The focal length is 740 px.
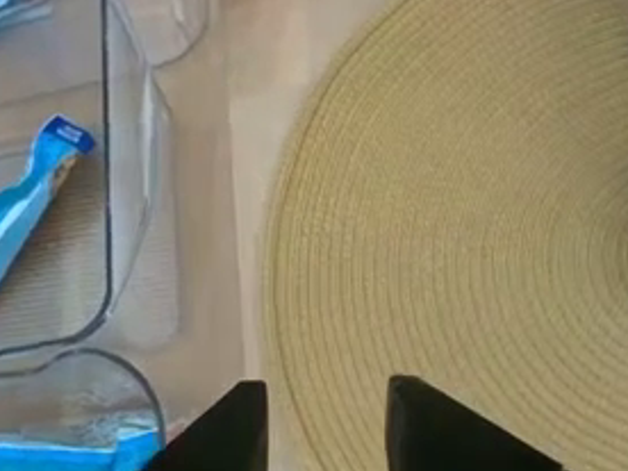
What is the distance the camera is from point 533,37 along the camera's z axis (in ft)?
1.16

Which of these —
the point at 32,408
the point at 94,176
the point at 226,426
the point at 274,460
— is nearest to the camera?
the point at 226,426

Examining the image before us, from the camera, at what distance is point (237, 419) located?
0.287 ft

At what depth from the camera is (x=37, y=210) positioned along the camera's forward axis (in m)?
0.35

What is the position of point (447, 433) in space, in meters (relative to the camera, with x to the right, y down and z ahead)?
(0.015, 0.023, 0.086)

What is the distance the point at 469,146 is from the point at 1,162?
0.25m

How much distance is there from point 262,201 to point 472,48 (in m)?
0.12

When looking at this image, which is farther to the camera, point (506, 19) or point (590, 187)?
point (506, 19)

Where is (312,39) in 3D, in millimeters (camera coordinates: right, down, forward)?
(-1, -98, 379)

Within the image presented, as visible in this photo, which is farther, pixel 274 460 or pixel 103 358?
pixel 103 358

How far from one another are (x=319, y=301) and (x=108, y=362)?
10.7 centimetres

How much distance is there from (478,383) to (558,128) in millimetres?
119

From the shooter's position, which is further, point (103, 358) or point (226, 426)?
point (103, 358)

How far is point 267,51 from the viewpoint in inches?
15.07

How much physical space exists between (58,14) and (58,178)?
120mm

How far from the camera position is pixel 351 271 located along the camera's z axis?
336 mm

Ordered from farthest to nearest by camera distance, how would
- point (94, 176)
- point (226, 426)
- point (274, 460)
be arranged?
point (94, 176) > point (274, 460) > point (226, 426)

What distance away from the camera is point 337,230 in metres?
0.34

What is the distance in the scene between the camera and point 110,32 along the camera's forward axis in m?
0.29

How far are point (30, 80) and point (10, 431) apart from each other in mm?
194

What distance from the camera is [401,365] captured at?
31.8cm

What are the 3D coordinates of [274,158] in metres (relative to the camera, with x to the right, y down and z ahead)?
(-0.020, -0.037, 0.363)

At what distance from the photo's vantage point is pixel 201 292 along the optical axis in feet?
1.14
